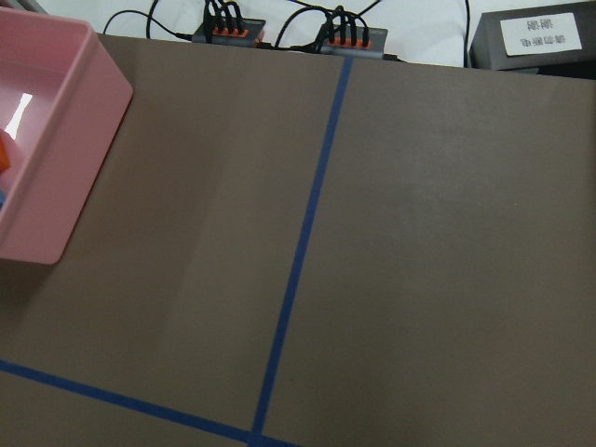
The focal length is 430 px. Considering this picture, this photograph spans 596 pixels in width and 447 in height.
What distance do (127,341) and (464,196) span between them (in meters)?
0.360

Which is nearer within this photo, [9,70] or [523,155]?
[523,155]

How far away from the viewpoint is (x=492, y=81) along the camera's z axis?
44.3 centimetres

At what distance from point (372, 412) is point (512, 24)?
1.486ft

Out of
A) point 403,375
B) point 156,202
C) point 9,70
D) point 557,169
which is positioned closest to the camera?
point 403,375

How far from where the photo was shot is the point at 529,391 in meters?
0.364

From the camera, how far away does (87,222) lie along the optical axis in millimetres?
469

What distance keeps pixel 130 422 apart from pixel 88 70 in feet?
1.118

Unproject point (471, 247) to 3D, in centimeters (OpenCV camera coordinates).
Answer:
(16.1, 2.3, 40.2)

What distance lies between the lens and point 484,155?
1.389 feet

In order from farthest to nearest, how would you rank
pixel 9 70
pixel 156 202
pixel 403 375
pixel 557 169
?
pixel 9 70
pixel 156 202
pixel 557 169
pixel 403 375

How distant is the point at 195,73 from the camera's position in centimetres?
50.2

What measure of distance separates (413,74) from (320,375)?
0.321 meters

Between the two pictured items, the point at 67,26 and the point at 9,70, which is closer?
the point at 67,26

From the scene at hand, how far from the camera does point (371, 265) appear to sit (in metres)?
0.411

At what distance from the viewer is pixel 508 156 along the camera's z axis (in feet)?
1.376

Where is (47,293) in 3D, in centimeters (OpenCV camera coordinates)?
(-26.6, 7.6, 45.3)

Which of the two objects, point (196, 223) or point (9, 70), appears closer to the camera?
point (196, 223)

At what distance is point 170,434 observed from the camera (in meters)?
0.397

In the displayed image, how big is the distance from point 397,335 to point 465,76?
0.275 meters

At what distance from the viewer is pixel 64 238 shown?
456mm

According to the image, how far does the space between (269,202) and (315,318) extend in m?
0.127

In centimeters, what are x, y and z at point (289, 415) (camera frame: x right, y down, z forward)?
(-0.9, 17.4, 38.6)
